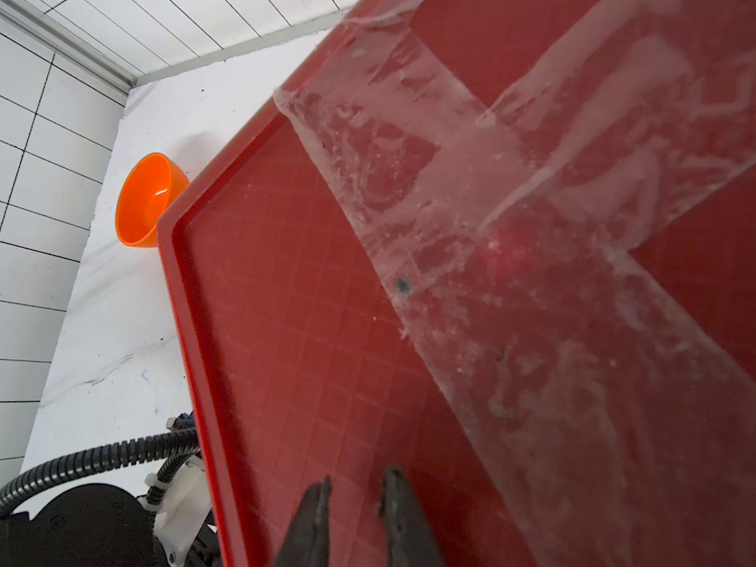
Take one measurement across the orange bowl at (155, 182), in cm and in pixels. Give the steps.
Real size ~ 11.0 cm
Edges: (124, 243), (169, 159)
Apparent size = sqrt((169 - 124)**2 + (243 - 159)**2) = 95 px
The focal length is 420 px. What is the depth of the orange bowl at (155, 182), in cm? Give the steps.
Depth = focal length * real size / apparent size = 420 * 11.0 / 95 = 48.6 cm
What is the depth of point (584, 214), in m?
0.093
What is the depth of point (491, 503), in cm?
8.9
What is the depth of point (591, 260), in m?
0.090
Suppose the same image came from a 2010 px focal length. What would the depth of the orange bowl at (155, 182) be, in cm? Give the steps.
Depth = focal length * real size / apparent size = 2010 * 11.0 / 95 = 232.7 cm
